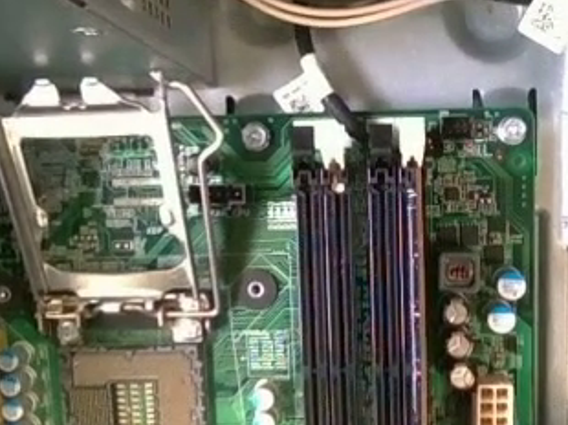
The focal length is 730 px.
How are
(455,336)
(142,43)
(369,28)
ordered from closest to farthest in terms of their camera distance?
(142,43), (455,336), (369,28)

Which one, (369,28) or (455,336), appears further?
(369,28)

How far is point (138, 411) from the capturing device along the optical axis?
217 millimetres

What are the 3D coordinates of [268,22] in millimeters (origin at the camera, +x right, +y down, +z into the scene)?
(-4, -55, 219)

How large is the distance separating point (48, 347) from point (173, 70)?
91mm

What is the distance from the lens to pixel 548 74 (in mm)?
208

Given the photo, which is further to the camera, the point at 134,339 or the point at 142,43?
the point at 134,339

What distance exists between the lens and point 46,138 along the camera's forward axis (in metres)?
0.209

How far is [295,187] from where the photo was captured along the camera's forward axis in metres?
0.201

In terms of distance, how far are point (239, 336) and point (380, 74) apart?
87 mm

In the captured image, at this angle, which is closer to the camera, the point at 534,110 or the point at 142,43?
the point at 142,43

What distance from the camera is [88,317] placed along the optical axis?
0.709ft

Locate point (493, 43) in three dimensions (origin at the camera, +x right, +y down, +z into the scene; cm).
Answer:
(6.1, -5.0, 21.1)

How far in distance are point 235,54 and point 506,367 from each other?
12.1 cm

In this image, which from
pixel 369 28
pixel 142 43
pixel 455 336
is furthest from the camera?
pixel 369 28

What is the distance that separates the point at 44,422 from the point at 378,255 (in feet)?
0.369

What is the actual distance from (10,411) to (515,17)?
186mm

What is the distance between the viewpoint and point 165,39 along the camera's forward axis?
0.177 metres

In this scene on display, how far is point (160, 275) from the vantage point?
0.208 m

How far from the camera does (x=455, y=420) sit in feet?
0.650

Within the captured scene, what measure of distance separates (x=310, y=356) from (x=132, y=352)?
0.052m

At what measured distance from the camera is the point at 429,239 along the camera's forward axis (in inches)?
7.95

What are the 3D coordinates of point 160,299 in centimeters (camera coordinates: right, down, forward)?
(-3.5, 2.5, 21.0)
